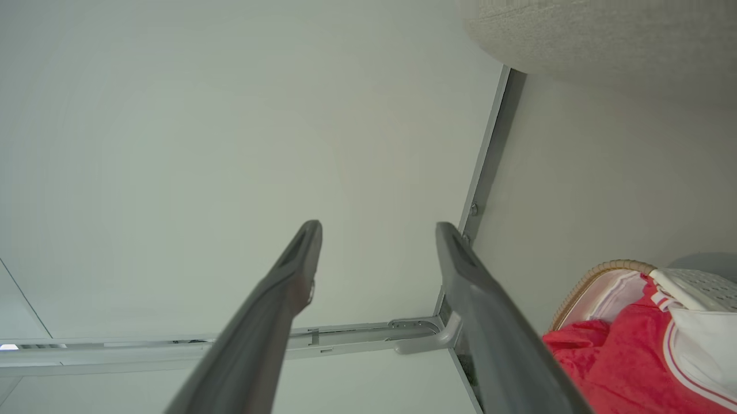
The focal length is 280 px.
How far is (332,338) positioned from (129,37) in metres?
0.864

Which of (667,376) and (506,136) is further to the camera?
(506,136)

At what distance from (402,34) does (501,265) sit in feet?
1.985

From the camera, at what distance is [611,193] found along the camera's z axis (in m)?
0.459

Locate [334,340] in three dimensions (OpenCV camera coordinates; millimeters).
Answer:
(-102, 409, 853)

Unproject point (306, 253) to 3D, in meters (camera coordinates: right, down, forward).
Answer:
(-0.020, 0.015, 0.092)

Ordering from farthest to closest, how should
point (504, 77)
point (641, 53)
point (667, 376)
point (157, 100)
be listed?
point (504, 77)
point (157, 100)
point (667, 376)
point (641, 53)

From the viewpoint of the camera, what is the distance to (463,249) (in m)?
0.091

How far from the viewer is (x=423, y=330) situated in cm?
92.5

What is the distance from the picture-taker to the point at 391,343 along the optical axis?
0.841 metres

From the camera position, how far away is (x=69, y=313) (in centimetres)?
71.2

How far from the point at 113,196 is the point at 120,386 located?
48.3 cm

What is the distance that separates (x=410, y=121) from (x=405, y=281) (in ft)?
1.597

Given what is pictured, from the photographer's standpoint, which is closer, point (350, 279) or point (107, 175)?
point (107, 175)

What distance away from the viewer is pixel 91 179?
0.573 meters

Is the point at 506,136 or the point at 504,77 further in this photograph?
the point at 506,136

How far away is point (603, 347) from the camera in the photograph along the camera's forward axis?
1.019 ft

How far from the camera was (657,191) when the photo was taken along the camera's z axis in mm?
391

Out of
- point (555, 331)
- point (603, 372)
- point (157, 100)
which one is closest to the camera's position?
point (603, 372)

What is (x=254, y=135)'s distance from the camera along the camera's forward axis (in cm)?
60.1

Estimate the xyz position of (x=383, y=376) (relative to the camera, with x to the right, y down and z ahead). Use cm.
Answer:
(4.1, 45.7, 74.8)

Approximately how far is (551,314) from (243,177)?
28.60 inches

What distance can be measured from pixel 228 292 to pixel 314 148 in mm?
478
